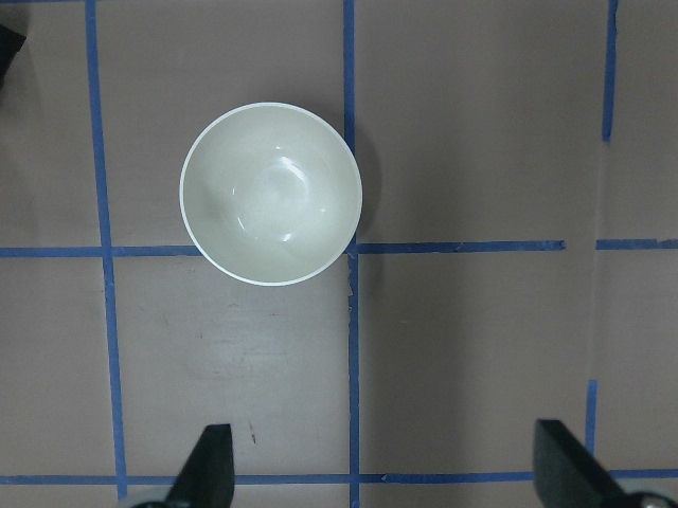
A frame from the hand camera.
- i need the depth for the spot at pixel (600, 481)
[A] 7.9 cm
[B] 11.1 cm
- B
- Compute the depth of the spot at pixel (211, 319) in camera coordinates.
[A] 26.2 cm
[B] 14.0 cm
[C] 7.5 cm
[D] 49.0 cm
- D
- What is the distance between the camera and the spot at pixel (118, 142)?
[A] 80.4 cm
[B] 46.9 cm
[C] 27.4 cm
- B
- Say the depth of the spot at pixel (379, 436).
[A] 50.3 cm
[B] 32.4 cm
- A
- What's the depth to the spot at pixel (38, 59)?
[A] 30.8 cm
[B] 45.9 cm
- B
